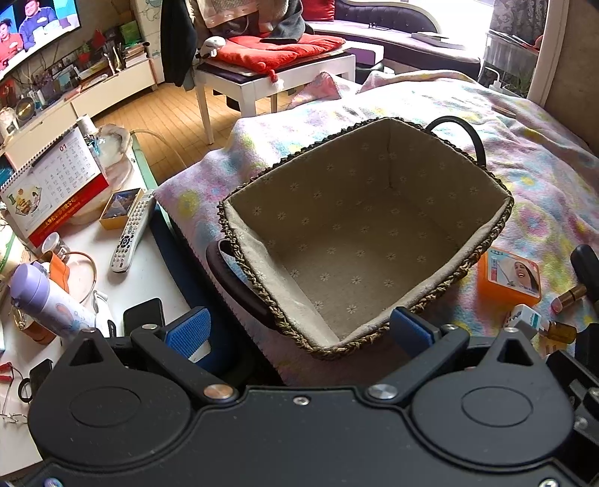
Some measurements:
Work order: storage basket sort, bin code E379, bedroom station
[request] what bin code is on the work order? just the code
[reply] E379
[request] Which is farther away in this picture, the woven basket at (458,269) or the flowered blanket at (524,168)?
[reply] flowered blanket
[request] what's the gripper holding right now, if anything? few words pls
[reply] Nothing, it's empty
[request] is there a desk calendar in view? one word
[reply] Yes
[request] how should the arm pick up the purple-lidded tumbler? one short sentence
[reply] Grip it around the body and keep it upright in case there's liquid inside.
